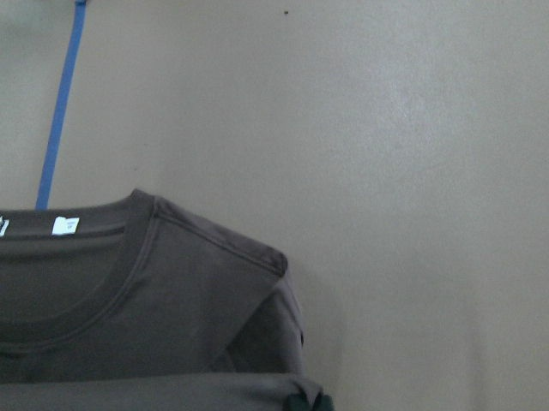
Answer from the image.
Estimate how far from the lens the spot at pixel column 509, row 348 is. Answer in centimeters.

about 24.6 centimeters

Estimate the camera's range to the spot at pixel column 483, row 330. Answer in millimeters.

about 251 millimeters

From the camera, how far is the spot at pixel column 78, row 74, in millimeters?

about 341 millimeters

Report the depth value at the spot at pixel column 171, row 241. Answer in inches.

about 11.4 inches

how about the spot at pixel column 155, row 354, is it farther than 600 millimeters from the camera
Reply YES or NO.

NO

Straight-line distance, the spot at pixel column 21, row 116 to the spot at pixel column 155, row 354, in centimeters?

about 23.2 centimeters

